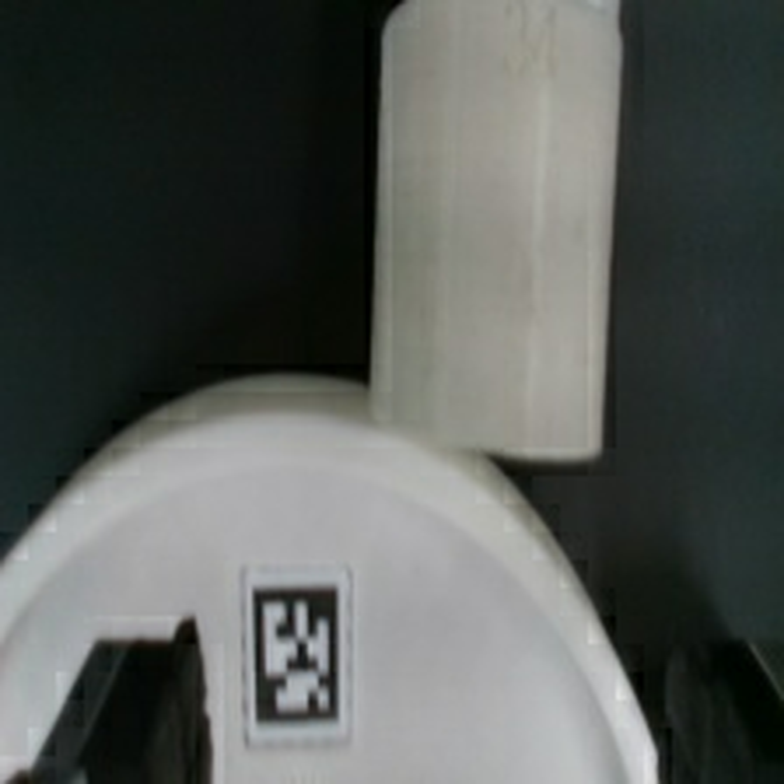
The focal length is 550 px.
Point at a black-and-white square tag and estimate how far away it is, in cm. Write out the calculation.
Location: (299, 621)
Edges: (246, 656), (348, 656)
Apparent size = 348 − 246 = 102 px
True size ≈ 2.4 cm
Distance = focal length × true size ÷ apparent size = 550 × 2.4 ÷ 102 = 12.9 cm
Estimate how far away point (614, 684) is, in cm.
12.2
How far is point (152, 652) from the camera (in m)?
0.08
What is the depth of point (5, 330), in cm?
12.2
